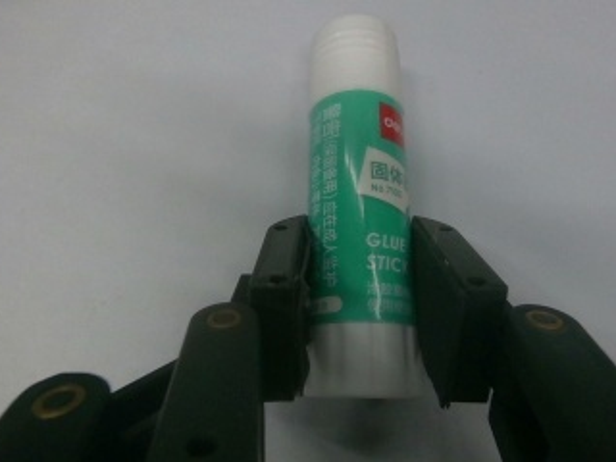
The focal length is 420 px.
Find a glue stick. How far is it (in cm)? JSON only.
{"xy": [364, 353], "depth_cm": 7.4}
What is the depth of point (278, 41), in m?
0.14
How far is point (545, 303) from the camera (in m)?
0.11
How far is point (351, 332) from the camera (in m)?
0.07
